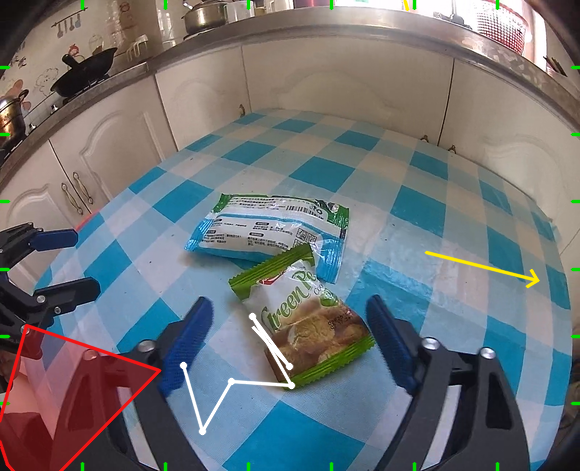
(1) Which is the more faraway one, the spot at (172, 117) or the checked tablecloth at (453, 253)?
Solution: spot at (172, 117)
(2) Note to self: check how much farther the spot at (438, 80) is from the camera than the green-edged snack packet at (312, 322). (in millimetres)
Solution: 103
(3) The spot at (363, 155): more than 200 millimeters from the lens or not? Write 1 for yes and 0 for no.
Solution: 1
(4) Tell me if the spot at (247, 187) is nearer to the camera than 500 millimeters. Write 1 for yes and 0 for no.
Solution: 1
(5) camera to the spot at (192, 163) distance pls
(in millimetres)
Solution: 277
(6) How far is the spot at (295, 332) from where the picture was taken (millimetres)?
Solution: 111
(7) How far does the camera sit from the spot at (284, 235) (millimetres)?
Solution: 153
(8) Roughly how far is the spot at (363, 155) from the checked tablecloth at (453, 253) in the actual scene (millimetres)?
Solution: 167
